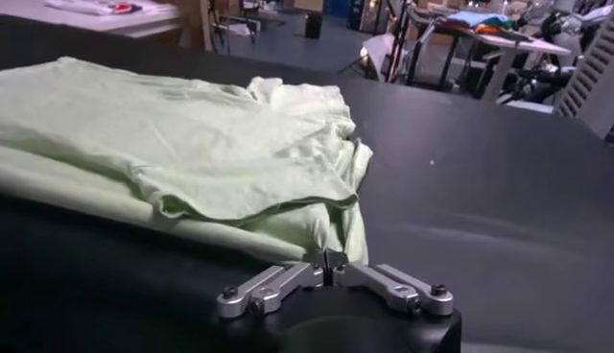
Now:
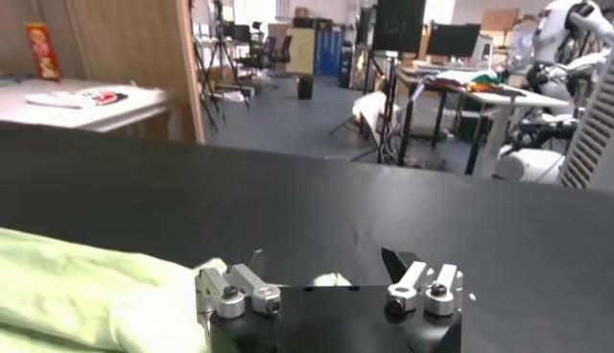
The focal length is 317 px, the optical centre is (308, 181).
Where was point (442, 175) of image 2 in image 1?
[431, 93]
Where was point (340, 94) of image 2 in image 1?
[348, 36]
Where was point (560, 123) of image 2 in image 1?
[559, 70]
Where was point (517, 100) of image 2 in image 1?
[521, 44]
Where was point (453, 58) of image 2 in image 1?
[470, 2]
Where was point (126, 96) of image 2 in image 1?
[140, 8]
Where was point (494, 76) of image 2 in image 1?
[505, 19]
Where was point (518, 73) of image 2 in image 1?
[534, 23]
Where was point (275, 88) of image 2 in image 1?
[282, 24]
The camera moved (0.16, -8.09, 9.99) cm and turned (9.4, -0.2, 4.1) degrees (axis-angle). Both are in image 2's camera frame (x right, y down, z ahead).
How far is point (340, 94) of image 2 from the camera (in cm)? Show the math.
Match in image 1: (348, 36)
Lens distortion: small
With the camera's turn undone = (348, 36) rotated by (-9.4, 0.2, -4.1) degrees = (339, 93)
Shift in x = 339 - 340 = -1 px, too small to triangulate
Estimated depth: about 568.6 cm
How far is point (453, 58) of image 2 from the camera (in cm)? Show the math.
Match in image 1: (470, 2)
Lens distortion: small
With the camera's turn undone = (470, 2) rotated by (-9.4, 0.2, -4.1) degrees = (449, 55)
Shift in x = 449 - 453 = -4 px, too small to triangulate
Estimated depth: about 356.1 cm
